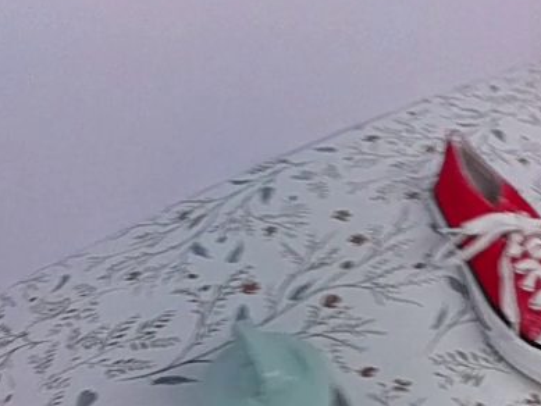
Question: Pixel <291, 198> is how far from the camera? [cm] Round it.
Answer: 50

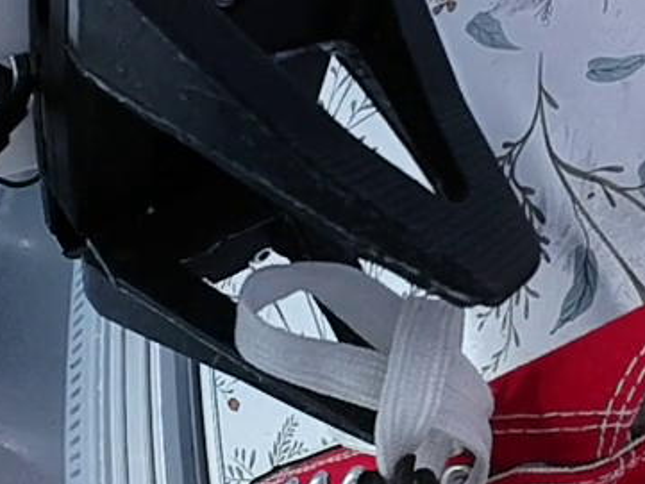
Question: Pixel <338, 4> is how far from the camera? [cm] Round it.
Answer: 11

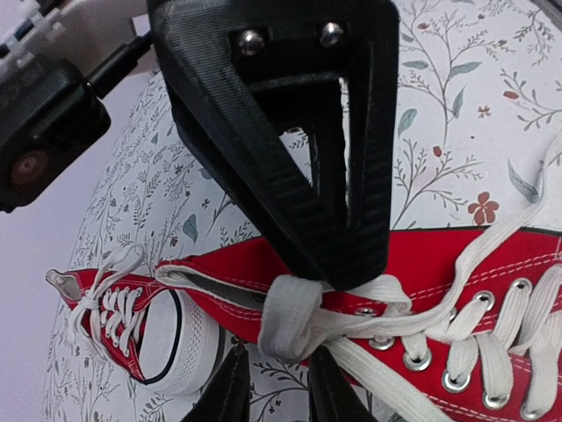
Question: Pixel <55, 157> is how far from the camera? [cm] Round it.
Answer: 8

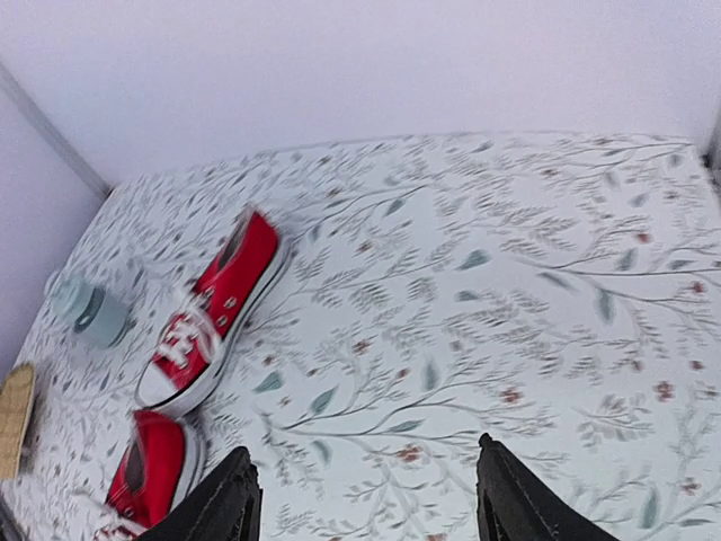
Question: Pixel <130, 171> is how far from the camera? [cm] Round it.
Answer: 74

